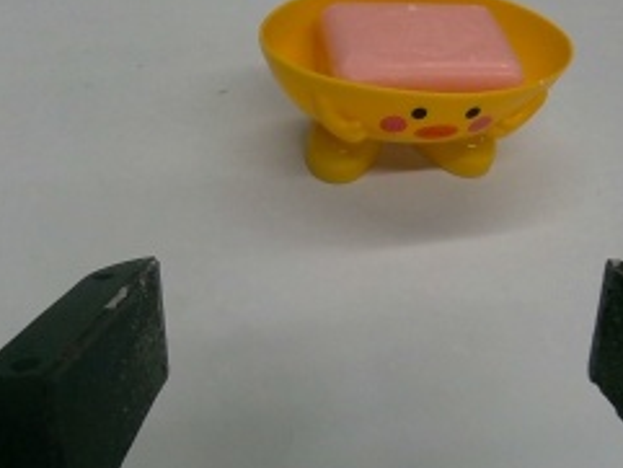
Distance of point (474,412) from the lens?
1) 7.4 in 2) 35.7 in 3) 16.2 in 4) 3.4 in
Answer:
1)
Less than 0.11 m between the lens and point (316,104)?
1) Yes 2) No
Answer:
2)
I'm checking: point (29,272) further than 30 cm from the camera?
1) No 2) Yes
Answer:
1)
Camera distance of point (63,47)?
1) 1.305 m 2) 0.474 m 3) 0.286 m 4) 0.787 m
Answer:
3)
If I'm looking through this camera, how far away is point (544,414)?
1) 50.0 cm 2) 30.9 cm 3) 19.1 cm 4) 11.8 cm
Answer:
3)
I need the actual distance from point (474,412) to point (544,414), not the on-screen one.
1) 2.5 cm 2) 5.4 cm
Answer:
1)
